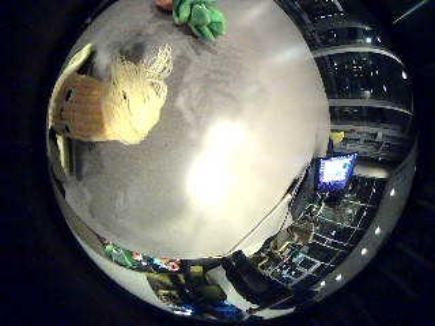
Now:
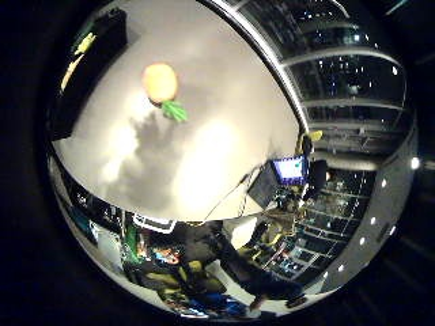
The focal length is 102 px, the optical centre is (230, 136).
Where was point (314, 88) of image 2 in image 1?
[335, 87]
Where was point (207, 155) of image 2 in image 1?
[254, 139]
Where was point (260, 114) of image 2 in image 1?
[310, 92]
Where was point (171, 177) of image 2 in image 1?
[163, 190]
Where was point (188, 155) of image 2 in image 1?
[213, 133]
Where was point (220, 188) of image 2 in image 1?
[264, 204]
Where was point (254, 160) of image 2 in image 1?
[304, 158]
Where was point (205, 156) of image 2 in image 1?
[251, 142]
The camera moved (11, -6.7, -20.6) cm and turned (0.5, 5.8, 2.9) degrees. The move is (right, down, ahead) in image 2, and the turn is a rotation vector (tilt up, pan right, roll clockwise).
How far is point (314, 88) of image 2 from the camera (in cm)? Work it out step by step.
In image 1: (335, 87)
Lens distortion: too large to triangulate
Depth by eye ≈ 198.5 cm
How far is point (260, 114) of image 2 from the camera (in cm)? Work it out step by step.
In image 1: (310, 92)
Lens distortion: too large to triangulate
Depth by eye ≈ 56.4 cm
